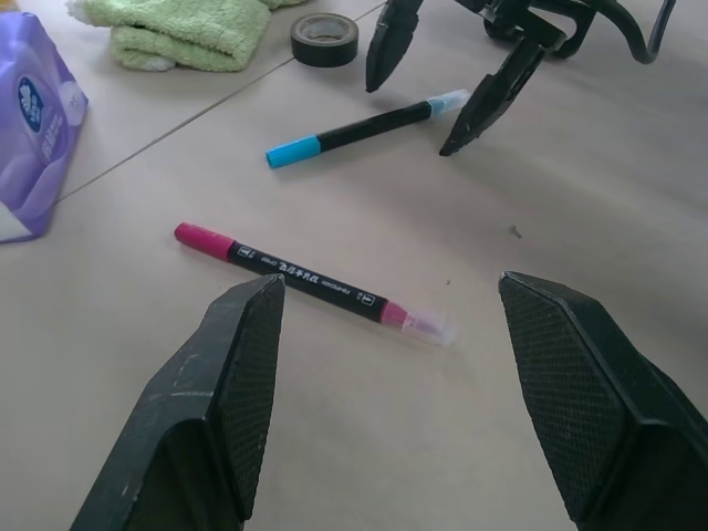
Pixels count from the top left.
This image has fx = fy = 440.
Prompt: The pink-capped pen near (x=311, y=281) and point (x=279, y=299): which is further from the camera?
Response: The pink-capped pen near (x=311, y=281) is farther.

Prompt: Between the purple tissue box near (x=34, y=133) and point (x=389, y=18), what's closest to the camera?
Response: That would be the purple tissue box near (x=34, y=133).

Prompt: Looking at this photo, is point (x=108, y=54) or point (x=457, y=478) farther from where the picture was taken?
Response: Probably point (x=108, y=54).

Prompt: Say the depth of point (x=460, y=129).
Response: It's 249 mm away.

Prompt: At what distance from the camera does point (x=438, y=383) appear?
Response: About 172 mm.

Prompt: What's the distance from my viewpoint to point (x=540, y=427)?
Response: The depth is 82 mm.

